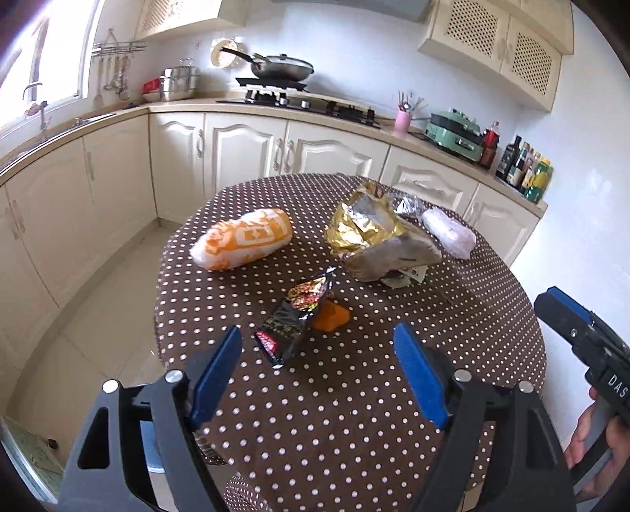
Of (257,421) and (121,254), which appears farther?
(121,254)

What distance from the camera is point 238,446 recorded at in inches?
4.69

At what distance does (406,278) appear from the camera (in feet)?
0.891

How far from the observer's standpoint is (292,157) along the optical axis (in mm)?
933

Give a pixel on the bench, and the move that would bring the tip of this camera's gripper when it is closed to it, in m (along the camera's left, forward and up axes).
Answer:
[354, 414], offset (-0.028, 0.023, -0.076)

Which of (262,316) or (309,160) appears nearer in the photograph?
(262,316)

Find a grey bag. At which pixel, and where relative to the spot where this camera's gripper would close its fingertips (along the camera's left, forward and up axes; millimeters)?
(393,257), offset (-76, 100, 41)

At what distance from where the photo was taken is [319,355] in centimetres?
18.7

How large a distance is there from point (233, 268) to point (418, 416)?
224mm

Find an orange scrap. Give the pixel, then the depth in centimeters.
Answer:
(333, 314), 21.4 centimeters

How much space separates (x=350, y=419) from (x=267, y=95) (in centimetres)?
127.3

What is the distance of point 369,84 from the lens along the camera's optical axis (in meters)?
1.092

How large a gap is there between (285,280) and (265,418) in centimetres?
14.0

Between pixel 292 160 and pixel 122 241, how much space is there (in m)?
1.037

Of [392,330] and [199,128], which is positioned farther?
[199,128]

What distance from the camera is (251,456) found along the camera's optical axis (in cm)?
11.6

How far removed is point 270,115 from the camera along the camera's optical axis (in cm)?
82.7

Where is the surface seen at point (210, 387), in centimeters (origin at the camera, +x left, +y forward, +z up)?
(3.8, 7.3, -4.4)

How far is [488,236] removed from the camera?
0.929m

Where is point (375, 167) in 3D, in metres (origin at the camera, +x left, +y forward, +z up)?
(-0.229, 0.890, 0.378)
